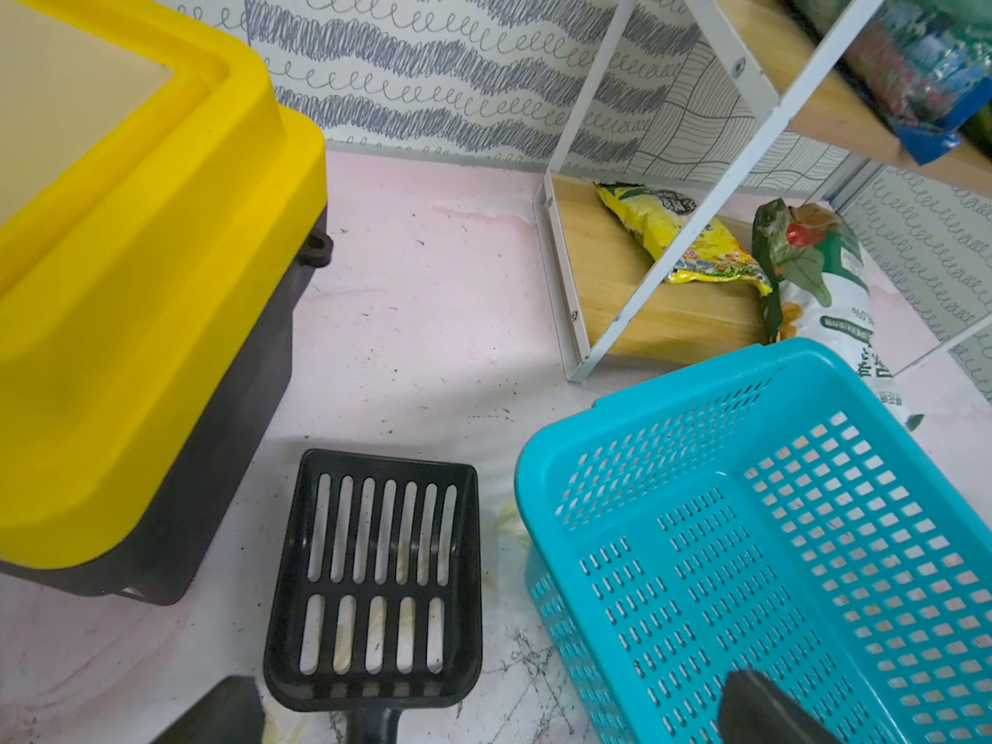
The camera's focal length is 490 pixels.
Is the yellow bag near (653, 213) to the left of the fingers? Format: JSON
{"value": false}

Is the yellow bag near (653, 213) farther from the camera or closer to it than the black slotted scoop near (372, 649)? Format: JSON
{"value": "farther"}

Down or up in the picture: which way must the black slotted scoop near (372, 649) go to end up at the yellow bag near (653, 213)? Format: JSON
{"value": "up"}

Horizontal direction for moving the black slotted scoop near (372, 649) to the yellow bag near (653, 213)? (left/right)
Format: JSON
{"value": "right"}

